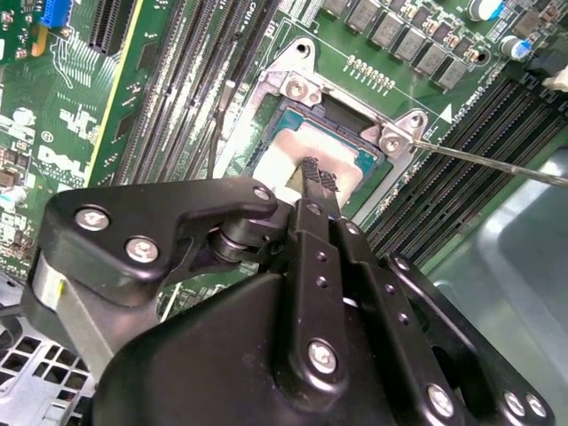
Input: If I'm looking through this camera, how far away is the spot at (437, 302) (centimeters)? Roughly is fine. Reply in plain English.
Output: In camera coordinates, the spot at (437, 302) has a depth of 11 cm.
Input: What depth does the camera see the spot at (474, 368) at (centimeters)? Roughly is fine. Reply in plain English.
Output: Relative to the camera, the spot at (474, 368) sits at a depth of 9 cm.
Input: How much distance separates the camera from the spot at (243, 189) (centimeters)? Roughly is fine. Reply in plain English.
Output: The spot at (243, 189) lies at roughly 11 cm from the camera.
